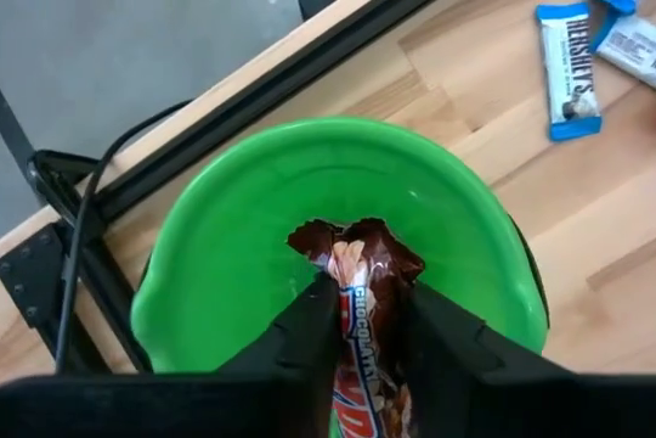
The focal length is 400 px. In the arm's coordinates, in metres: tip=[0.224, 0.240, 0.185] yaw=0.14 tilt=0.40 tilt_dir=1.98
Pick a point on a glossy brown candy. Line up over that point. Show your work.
Glossy brown candy: pixel (357, 286)
Going straight down, the gripper lands at: (367, 291)
Offset right in the picture ~ -0.002 m
Offset up in the picture ~ 0.003 m
Picture right, in the arm's axes = (cos(yaw), sin(yaw)) = (cos(0.14), sin(0.14)) = (0.990, 0.140)
Picture up, in the arm's axes = (-sin(yaw), cos(yaw)) = (-0.140, 0.990)
Move = offset right * picture right + offset up * picture up = -0.002 * (0.990, 0.140) + 0.003 * (-0.140, 0.990) = (-0.002, 0.003) m
Goal = tip + move = (0.224, 0.240) + (-0.002, 0.003) = (0.222, 0.243) m
Length of the move = sqrt((-0.002)**2 + 0.003**2) = 0.004 m
Lined up before the move (within 0.02 m)? 0.004 < 0.02, so yes
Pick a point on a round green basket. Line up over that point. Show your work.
Round green basket: pixel (231, 231)
Going straight down, the gripper lands at: (367, 291)
Offset right in the picture ~ -0.074 m
Offset up in the picture ~ 0.018 m
Picture right, in the arm's axes = (cos(yaw), sin(yaw)) = (cos(0.14), sin(0.14)) = (0.990, 0.140)
Picture up, in the arm's axes = (-sin(yaw), cos(yaw)) = (-0.140, 0.990)
Move = offset right * picture right + offset up * picture up = -0.074 * (0.990, 0.140) + 0.018 * (-0.140, 0.990) = (-0.076, 0.007) m
Goal = tip + move = (0.224, 0.240) + (-0.076, 0.007) = (0.148, 0.247) m
Length of the move = sqrt((-0.076)**2 + 0.007**2) = 0.076 m
Lined up before the move (within 0.02 m)? 0.076 >= 0.02, so no
